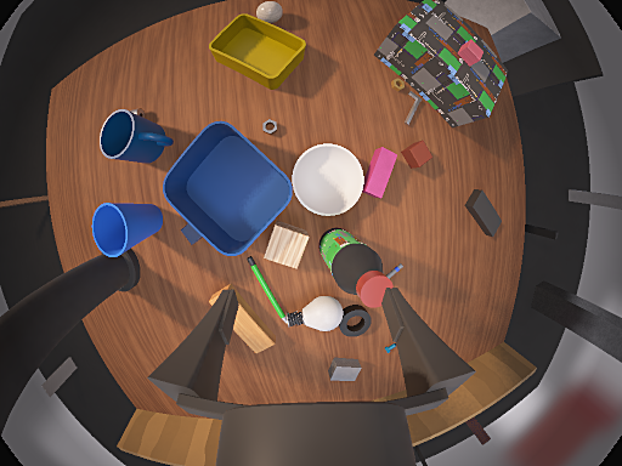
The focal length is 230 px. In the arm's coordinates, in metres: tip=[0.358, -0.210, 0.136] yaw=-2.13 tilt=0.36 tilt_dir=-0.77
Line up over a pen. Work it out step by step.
Pen: pixel (266, 288)
Going straight down, the gripper lands at: (297, 238)
Gap right in the picture ≈ -0.047 m
Gap up in the picture ≈ -0.086 m
Picture right, in the arm's axes = (cos(yaw), sin(yaw)) = (cos(-2.13), sin(-2.13)) = (-0.531, -0.848)
Picture up, in the arm's axes = (-sin(yaw), cos(yaw)) = (0.848, -0.531)
Move = gap right × picture right + gap up × picture up = -0.047 × (-0.531, -0.848) + (-0.086) × (0.848, -0.531) = (-0.048, 0.086) m
Target = tip + move = (0.358, -0.210) + (-0.048, 0.086) = (0.310, -0.124) m
Length of the move = √((-0.048)² + 0.086²) = 0.098 m
Lined up to begin with (within 0.02 m)? 0.098 ≥ 0.02, so no
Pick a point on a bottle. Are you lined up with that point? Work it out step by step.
Bottle: pixel (354, 266)
Going straight down, the gripper lands at: (297, 238)
Gap right in the picture ≈ 0.049 m
Gap up in the picture ≈ -0.008 m
Picture right, in the arm's axes = (cos(yaw), sin(yaw)) = (cos(-2.13), sin(-2.13)) = (-0.531, -0.848)
Picture up, in the arm's axes = (-sin(yaw), cos(yaw)) = (0.848, -0.531)
Move = gap right × picture right + gap up × picture up = 0.049 × (-0.531, -0.848) + (-0.008) × (0.848, -0.531) = (-0.033, -0.037) m
Target = tip + move = (0.358, -0.210) + (-0.033, -0.037) = (0.325, -0.247) m
Length of the move = √((-0.033)² + (-0.037)²) = 0.050 m
Lined up (within 0.02 m)? 0.050 ≥ 0.02, so no
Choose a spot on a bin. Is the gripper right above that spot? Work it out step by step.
Bin: pixel (226, 188)
Going straight down, the gripper lands at: (297, 238)
Gap right in the picture ≈ -0.100 m
Gap up in the picture ≈ 0.066 m
Picture right, in the arm's axes = (cos(yaw), sin(yaw)) = (cos(-2.13), sin(-2.13)) = (-0.531, -0.848)
Picture up, in the arm's axes = (-sin(yaw), cos(yaw)) = (0.848, -0.531)
Move = gap right × picture right + gap up × picture up = -0.100 × (-0.531, -0.848) + 0.066 × (0.848, -0.531) = (0.109, 0.050) m
Target = tip + move = (0.358, -0.210) + (0.109, 0.050) = (0.467, -0.160) m
Length of the move = √(0.109² + 0.050²) = 0.120 m
Lined up (within 0.02 m)? 0.120 ≥ 0.02, so no
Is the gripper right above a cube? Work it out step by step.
Cube: pixel (287, 244)
Going straight down, the gripper lands at: (297, 238)
Gap right in the picture ≈ -0.013 m
Gap up in the picture ≈ -0.008 m
Picture right, in the arm's axes = (cos(yaw), sin(yaw)) = (cos(-2.13), sin(-2.13)) = (-0.531, -0.848)
Picture up, in the arm's axes = (-sin(yaw), cos(yaw)) = (0.848, -0.531)
Move = gap right × picture right + gap up × picture up = -0.013 × (-0.531, -0.848) + (-0.008) × (0.848, -0.531) = (0.000, 0.015) m
Target = tip + move = (0.358, -0.210) + (0.000, 0.015) = (0.358, -0.195) m
Length of the move = √(0.000² + 0.015²) = 0.015 m
Lined up (within 0.02 m)? 0.015 < 0.02, so yes
